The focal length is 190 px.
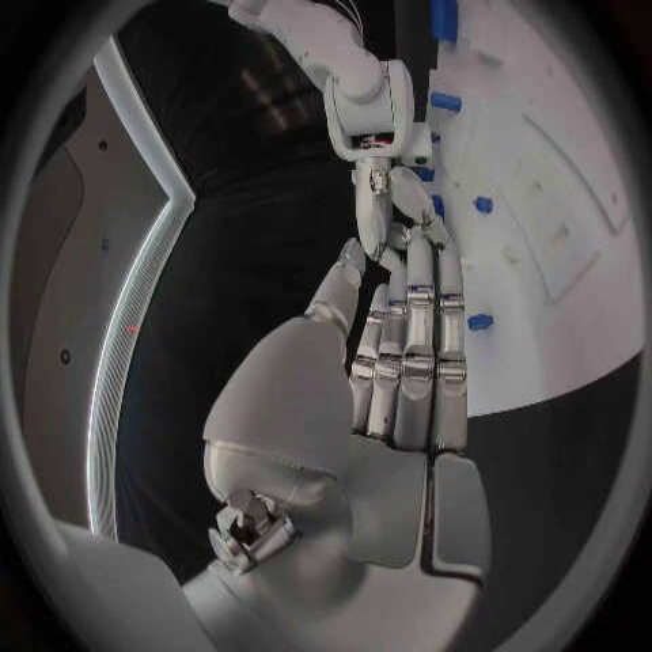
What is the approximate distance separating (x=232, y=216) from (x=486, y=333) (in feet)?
4.46

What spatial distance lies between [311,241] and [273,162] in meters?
0.76

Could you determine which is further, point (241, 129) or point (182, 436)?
point (241, 129)

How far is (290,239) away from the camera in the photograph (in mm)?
927

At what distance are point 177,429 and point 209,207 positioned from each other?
127.1 cm

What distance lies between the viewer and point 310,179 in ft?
3.58

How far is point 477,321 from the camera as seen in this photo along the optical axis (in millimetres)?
143

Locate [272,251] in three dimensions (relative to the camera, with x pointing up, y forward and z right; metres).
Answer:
(0.312, 0.915, -0.297)

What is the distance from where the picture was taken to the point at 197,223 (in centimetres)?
111.8

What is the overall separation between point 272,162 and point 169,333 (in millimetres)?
1176

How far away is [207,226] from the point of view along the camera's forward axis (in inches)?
42.57

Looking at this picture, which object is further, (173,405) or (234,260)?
(234,260)

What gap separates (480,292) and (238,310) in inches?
35.18

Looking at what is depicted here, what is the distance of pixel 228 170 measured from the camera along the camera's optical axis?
45.10 inches

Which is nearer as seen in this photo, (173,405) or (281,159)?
(173,405)

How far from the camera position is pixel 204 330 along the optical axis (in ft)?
2.66

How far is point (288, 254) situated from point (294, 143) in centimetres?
76.7

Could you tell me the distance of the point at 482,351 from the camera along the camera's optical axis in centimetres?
15.9

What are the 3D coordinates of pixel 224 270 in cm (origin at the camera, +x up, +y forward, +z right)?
(24.6, 91.5, -57.7)

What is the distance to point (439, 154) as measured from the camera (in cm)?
19.4

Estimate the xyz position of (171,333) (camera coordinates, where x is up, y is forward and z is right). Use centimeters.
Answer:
(-3.1, 82.4, -88.8)
